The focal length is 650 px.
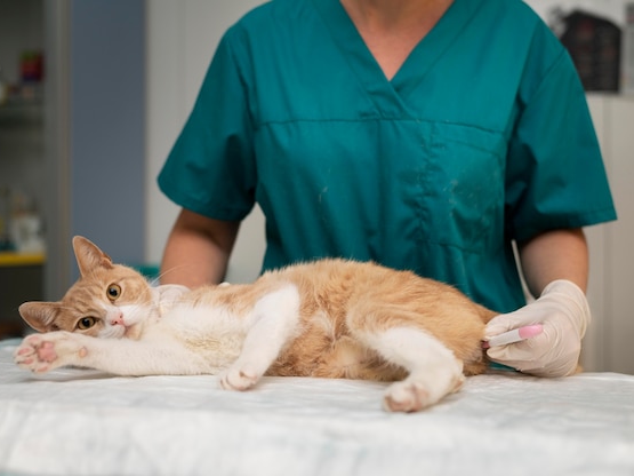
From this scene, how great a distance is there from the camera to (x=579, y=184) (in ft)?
4.28

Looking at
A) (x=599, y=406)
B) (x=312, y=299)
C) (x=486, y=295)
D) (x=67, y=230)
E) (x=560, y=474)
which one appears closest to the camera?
(x=560, y=474)

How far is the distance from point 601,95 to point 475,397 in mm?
2302

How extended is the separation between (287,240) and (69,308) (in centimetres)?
46

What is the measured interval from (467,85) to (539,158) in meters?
0.20

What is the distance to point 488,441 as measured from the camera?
1.89 feet

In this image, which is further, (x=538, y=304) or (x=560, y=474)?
(x=538, y=304)

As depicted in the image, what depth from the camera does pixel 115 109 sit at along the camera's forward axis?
288cm

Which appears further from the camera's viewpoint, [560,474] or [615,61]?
[615,61]

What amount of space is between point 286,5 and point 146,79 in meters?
1.86

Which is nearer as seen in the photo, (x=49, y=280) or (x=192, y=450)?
(x=192, y=450)

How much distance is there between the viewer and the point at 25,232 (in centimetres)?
290

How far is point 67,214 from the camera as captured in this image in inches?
105

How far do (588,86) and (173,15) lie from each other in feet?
6.21

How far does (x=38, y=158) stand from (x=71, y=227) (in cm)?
51

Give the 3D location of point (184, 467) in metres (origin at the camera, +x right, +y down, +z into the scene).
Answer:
(-0.12, 0.21, 0.58)

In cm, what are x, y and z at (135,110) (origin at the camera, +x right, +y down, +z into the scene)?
(-84, -59, 300)

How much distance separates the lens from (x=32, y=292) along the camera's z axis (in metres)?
2.84

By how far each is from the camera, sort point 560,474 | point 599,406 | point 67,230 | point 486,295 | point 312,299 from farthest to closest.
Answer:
point 67,230 > point 486,295 > point 312,299 > point 599,406 > point 560,474

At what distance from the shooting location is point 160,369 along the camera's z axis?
92 cm

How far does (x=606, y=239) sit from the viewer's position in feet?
8.73

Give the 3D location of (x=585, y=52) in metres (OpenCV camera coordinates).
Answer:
(1.12, -0.77, 2.73)

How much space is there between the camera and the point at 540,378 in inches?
38.0
